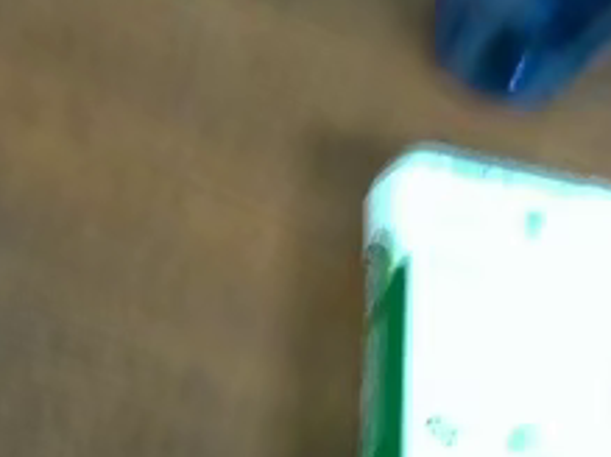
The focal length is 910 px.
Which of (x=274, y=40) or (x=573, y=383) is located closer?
(x=573, y=383)

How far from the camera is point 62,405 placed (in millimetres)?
175

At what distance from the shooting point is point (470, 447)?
17.1 cm

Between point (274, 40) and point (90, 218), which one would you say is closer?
point (90, 218)

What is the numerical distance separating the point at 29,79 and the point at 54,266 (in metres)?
0.047

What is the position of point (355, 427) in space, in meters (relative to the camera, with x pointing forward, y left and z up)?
(0.195, -0.010, -0.042)

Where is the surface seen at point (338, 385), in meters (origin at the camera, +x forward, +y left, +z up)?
(0.198, -0.007, -0.034)

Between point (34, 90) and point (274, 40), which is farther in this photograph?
point (274, 40)

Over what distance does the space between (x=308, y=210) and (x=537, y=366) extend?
6.2cm

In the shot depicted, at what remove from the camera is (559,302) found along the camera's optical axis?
0.191 meters

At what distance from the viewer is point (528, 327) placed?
18.6 cm

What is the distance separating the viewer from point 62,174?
0.197 m

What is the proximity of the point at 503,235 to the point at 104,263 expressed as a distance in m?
0.084

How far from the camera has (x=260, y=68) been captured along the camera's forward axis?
0.227m

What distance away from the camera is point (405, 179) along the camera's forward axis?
0.634 feet

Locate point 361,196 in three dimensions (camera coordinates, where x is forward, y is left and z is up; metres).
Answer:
(0.220, -0.012, 0.007)

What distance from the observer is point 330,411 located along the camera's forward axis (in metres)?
0.195

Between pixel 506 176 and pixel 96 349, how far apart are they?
0.307 feet

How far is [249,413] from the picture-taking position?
0.188 m

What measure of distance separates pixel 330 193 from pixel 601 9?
0.237 ft

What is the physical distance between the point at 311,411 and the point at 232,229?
44 millimetres
